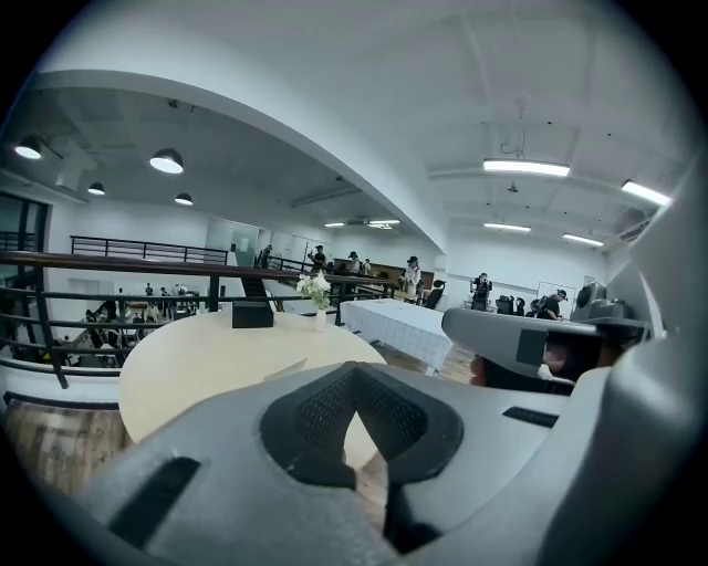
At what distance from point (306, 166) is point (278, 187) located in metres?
1.808

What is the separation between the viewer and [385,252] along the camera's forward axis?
6.179 metres

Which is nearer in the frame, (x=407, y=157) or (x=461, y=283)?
(x=407, y=157)

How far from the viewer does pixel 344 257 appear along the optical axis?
22.312 ft

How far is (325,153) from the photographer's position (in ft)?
4.125

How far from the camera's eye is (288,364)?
20.86 inches

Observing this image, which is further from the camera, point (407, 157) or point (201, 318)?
point (407, 157)

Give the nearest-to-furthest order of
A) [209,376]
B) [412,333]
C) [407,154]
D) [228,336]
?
[209,376]
[228,336]
[412,333]
[407,154]

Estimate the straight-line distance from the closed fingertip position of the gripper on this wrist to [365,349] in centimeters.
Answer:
69.7

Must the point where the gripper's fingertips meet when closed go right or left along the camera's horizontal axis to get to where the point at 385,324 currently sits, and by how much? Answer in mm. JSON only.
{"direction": "right", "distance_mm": 255}

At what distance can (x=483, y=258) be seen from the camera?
14.480 ft

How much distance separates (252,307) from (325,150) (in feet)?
4.506

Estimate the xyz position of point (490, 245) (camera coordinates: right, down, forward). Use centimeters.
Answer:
(425.8, -107.5, 428.0)

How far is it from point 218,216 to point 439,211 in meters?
6.439

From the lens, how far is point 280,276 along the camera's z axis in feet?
4.044

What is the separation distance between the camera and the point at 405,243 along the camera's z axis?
579.9 centimetres

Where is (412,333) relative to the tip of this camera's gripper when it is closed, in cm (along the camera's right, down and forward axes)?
(43.0, 34.1, 106.7)

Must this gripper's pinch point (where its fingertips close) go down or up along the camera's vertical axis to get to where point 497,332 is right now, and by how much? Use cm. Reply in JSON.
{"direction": "up", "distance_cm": 2.0}

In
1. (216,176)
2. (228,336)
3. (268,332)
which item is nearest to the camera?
(228,336)

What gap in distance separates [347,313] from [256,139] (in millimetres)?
3757

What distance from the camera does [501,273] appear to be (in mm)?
4104

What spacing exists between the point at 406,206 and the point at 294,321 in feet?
7.890

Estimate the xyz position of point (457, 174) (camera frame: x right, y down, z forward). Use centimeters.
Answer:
(207.5, -212.8, 268.4)

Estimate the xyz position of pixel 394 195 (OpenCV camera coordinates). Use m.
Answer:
(0.571, -1.193, 2.145)

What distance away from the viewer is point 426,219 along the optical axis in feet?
10.573

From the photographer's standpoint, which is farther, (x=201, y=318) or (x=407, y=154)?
(x=407, y=154)

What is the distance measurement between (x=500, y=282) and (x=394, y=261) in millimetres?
3608
